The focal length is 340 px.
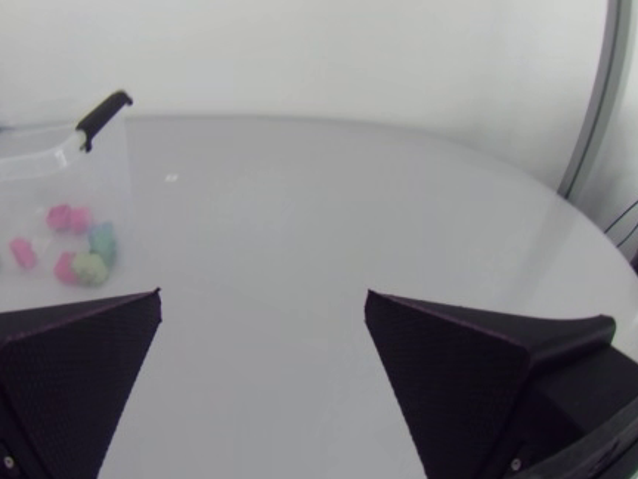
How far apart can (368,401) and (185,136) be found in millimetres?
580

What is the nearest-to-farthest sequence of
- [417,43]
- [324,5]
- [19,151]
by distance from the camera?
[19,151], [324,5], [417,43]

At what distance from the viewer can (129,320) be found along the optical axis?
8.3 centimetres

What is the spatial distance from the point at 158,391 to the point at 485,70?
32.04 inches

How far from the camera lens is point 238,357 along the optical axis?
284mm

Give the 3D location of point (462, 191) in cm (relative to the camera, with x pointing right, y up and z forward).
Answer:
(24.9, 7.7, 53.5)

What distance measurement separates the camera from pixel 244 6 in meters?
0.54

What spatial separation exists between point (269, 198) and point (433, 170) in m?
0.31

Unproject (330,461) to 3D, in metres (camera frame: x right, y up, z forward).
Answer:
(0.015, -0.173, 0.220)

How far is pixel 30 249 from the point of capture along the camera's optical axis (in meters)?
0.28

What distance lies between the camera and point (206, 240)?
39.5 cm

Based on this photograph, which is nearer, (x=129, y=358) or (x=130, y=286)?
(x=129, y=358)

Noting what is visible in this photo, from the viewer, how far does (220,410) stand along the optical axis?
0.24 meters

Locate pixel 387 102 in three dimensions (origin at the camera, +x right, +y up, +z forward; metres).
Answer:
(0.158, 0.294, 0.685)

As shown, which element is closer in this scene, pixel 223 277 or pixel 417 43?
pixel 223 277

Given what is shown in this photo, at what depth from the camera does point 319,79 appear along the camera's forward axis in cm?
65.1

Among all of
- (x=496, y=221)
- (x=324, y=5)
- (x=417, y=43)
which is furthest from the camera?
(x=417, y=43)

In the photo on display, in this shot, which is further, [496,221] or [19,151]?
[496,221]

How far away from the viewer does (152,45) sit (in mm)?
578

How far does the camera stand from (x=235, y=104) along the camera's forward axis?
2.247ft

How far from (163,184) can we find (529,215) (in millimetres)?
615

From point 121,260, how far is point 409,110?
2.109 ft

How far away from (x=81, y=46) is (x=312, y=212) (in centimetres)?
69.2
